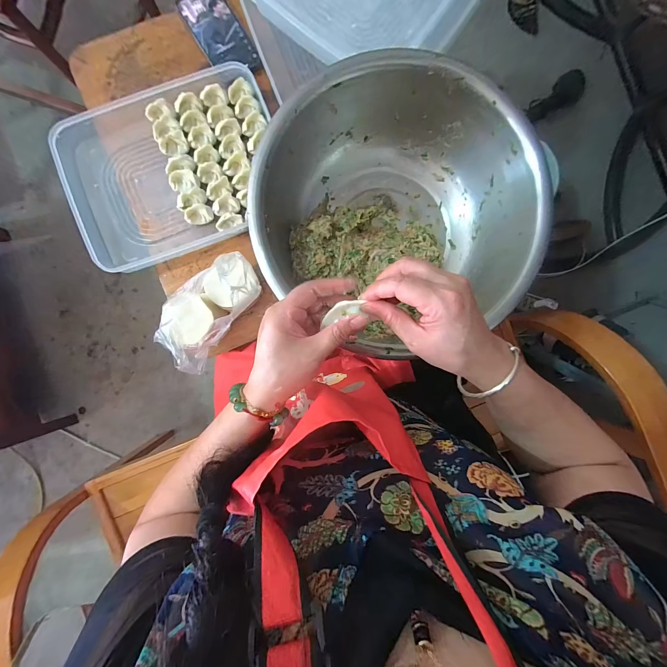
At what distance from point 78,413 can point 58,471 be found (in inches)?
8.84

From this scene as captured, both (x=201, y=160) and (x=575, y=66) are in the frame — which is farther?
(x=575, y=66)

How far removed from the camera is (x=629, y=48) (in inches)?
40.97

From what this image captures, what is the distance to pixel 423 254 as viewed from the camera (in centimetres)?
45.5

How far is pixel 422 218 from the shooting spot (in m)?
0.509

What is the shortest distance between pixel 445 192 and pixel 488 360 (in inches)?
14.49

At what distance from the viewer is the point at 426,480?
0.750 feet

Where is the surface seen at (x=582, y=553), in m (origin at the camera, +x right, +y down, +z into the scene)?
(0.159, 0.140, 0.184)

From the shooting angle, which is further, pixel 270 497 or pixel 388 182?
pixel 388 182

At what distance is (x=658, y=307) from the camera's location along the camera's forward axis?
0.993 m

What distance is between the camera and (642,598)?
0.162 metres

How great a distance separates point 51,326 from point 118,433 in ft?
1.437

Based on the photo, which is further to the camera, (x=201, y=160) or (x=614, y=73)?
(x=614, y=73)

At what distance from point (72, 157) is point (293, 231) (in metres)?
0.393

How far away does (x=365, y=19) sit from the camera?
1.457ft

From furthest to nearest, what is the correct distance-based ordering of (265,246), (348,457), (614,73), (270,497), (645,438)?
1. (614,73)
2. (645,438)
3. (265,246)
4. (348,457)
5. (270,497)

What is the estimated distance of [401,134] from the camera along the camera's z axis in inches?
18.23

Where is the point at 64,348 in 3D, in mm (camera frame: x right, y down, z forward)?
(-912, 51, 979)

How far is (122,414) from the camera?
1.018 m

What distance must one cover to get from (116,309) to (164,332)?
0.811 metres

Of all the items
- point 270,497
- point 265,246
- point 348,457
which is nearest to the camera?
point 270,497

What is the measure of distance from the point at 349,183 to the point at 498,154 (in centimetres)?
22.5

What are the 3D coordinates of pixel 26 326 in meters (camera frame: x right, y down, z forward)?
(-0.991, -0.024, 0.933)
